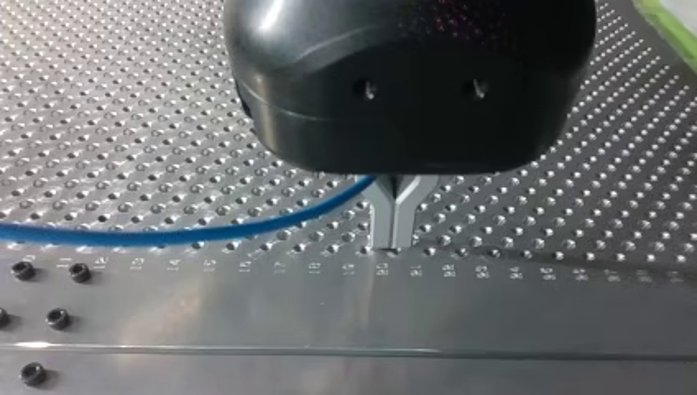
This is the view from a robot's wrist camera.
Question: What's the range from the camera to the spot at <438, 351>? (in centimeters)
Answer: 25.7 centimeters

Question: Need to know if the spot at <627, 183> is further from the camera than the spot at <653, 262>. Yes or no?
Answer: Yes

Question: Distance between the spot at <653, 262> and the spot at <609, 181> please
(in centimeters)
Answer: 7.7 centimeters

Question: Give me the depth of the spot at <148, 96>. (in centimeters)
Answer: 40.7 centimeters

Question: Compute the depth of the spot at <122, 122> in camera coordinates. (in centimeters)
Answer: 38.1 centimeters

